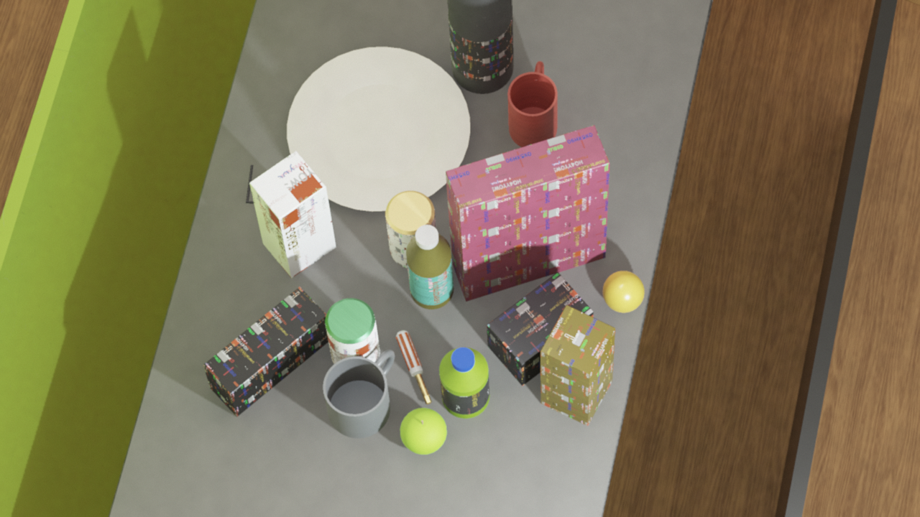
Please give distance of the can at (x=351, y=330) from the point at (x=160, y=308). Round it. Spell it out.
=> Eighty-seven centimetres.
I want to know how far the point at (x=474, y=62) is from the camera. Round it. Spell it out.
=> Three hundred ninety-eight centimetres.
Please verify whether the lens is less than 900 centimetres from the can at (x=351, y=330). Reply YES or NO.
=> YES.
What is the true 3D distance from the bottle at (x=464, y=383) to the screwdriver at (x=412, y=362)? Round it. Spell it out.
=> Thirteen centimetres.
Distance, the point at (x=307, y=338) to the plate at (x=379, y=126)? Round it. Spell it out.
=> Thirty-six centimetres.
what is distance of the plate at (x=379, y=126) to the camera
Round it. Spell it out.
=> Four hundred five centimetres.
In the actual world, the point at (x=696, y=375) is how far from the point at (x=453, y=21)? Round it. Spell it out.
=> One hundred three centimetres.
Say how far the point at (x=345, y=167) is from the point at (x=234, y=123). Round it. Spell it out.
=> Seventeen centimetres.
